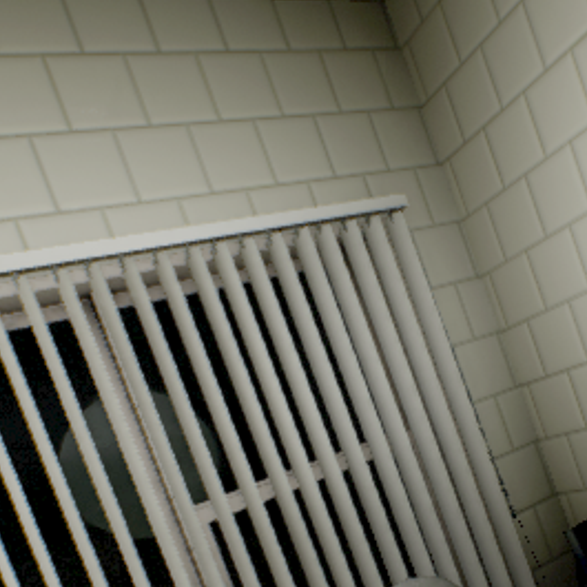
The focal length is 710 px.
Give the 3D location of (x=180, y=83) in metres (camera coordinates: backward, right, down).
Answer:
(-2.82, -0.35, -0.68)

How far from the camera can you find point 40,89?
2.63 m

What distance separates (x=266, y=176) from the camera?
9.25 ft

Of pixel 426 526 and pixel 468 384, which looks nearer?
pixel 426 526

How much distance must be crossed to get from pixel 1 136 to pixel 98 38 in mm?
492

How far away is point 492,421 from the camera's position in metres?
2.83

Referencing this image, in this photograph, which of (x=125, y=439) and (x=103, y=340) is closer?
(x=125, y=439)

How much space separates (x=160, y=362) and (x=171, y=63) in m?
1.10

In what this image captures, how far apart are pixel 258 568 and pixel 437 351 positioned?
1054 millimetres

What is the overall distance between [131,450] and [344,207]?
1.16 meters

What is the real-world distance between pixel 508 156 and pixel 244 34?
42.0 inches

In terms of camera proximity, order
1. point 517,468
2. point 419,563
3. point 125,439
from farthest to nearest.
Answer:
point 517,468, point 419,563, point 125,439

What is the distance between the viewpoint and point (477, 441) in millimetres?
2609

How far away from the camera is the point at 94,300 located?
254 cm

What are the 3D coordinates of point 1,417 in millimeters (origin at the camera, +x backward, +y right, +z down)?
(-2397, -883, 413)

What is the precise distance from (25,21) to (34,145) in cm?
41

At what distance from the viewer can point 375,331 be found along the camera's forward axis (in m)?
2.71

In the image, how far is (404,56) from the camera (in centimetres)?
326

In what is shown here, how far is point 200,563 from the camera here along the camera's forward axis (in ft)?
7.15

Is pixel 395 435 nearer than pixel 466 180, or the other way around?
pixel 395 435

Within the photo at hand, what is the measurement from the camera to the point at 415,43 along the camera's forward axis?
3.18m

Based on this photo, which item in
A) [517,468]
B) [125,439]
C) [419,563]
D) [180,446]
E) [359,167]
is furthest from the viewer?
[359,167]

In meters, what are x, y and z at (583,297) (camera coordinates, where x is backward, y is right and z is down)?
(-2.54, 1.08, 0.01)
